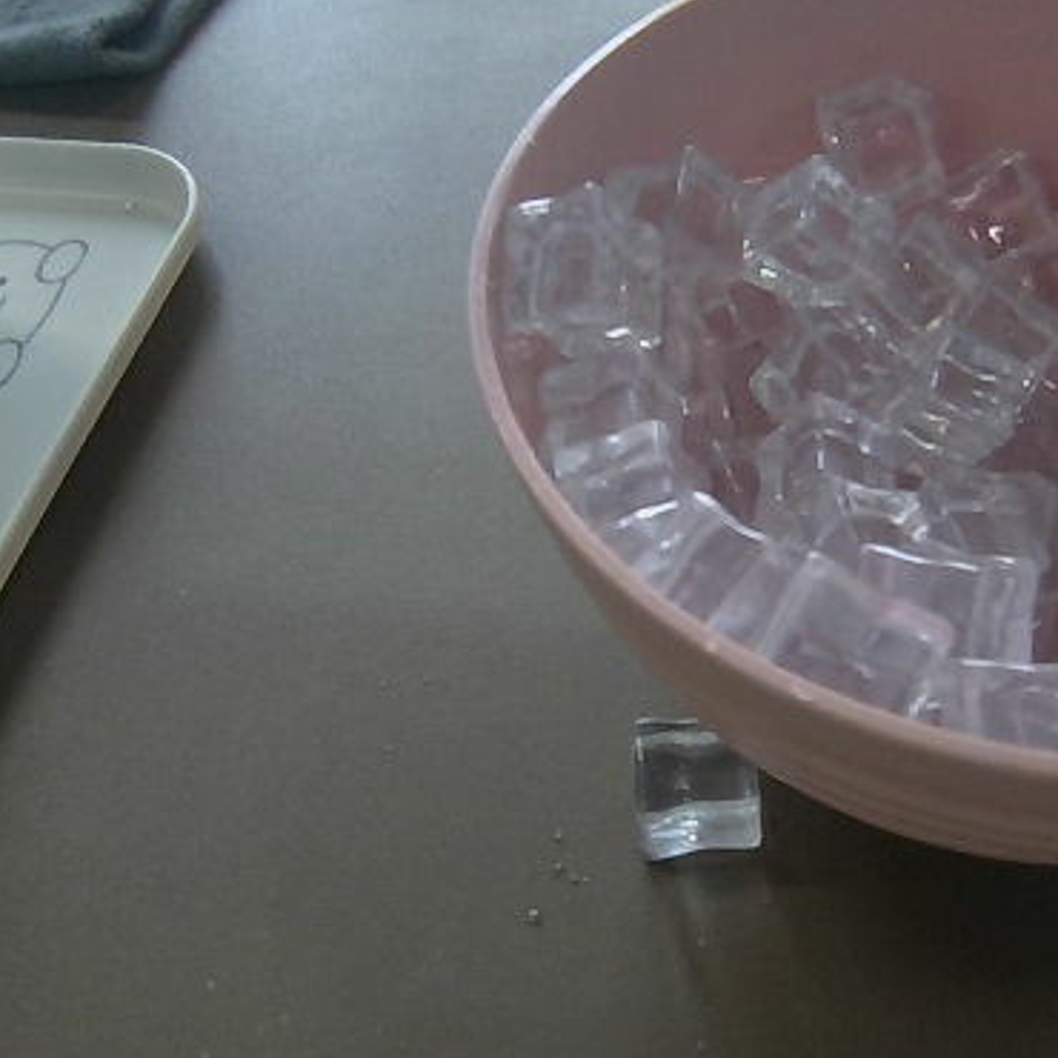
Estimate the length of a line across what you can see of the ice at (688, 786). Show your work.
Actual size: about 2.5 cm
Edge pixels: (637, 790), (757, 781)
Size in the image = sqrt((757 - 637)^2 + (790 - 781)^2) = 120 px
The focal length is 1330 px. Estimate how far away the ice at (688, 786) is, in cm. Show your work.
Depth = focal length * actual size / size in the image = 1330 * 2.5 / 120 = 27.7 cm
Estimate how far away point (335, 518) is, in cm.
32.0
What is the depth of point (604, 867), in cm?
26.3
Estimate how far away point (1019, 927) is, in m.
0.251
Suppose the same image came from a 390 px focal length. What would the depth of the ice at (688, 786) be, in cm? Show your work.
Depth = focal length * actual size / size in the image = 390 * 2.5 / 120 = 8.1 cm
